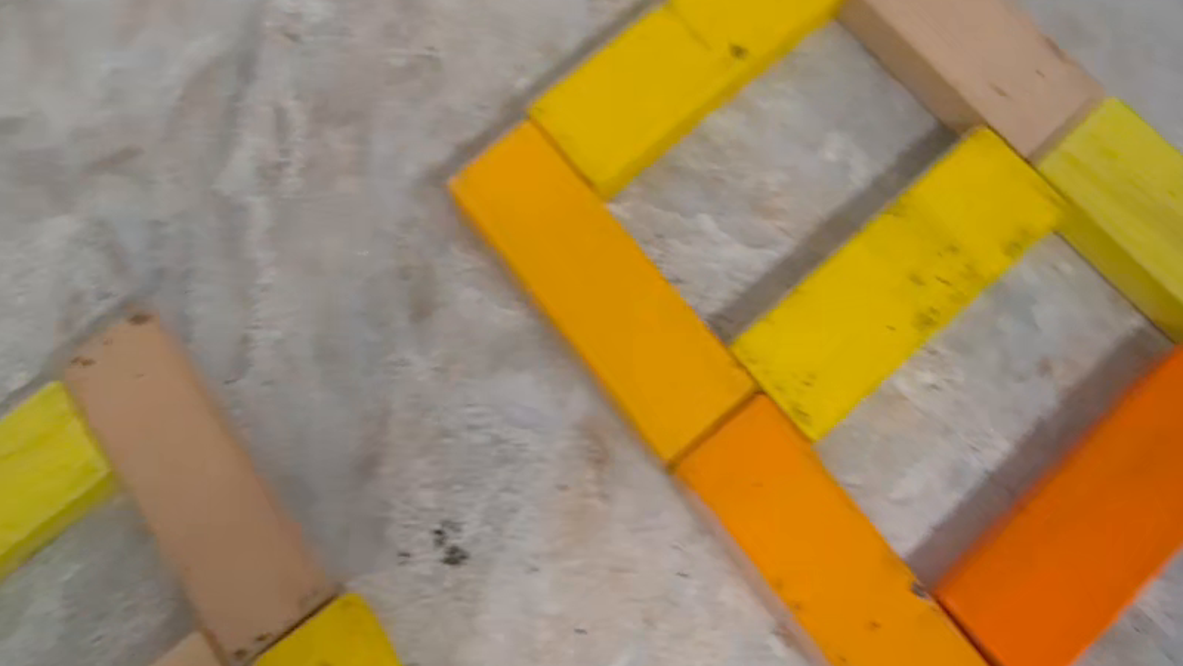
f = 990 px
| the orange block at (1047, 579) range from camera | 22 cm |
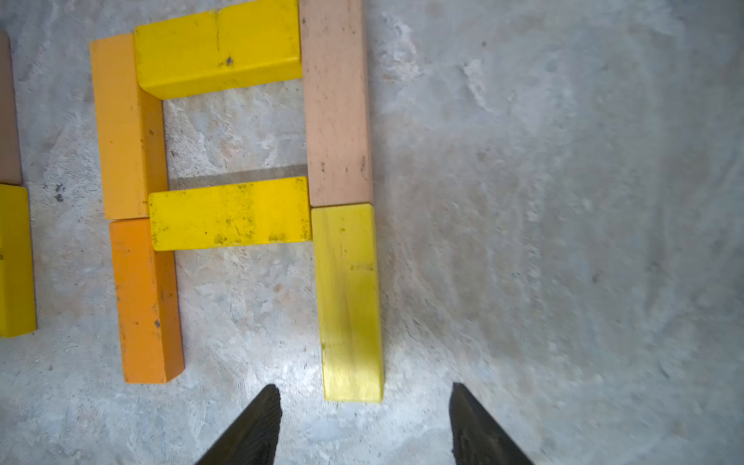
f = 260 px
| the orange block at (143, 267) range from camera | 15 cm |
